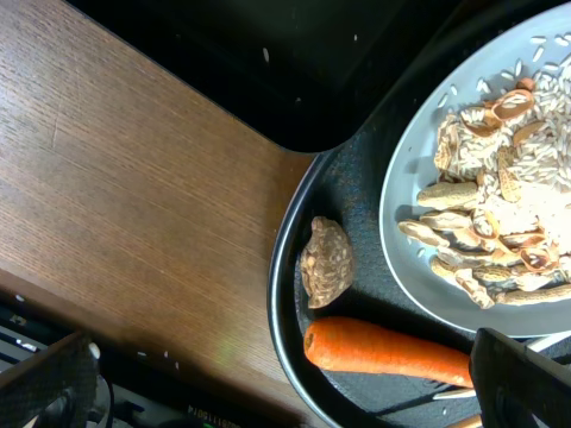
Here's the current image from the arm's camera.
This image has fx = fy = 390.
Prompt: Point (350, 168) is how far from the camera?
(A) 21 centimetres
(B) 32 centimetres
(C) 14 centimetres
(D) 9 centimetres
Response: A

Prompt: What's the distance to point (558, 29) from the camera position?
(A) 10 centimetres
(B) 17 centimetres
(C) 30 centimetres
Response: B

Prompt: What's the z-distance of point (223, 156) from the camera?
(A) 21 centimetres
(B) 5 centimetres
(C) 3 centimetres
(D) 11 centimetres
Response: A

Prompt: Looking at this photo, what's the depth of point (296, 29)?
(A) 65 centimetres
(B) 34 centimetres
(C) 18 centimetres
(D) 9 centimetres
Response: C

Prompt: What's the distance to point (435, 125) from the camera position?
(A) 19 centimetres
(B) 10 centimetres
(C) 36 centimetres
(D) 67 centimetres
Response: A

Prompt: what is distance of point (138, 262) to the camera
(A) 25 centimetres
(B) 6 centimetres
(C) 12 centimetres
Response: A

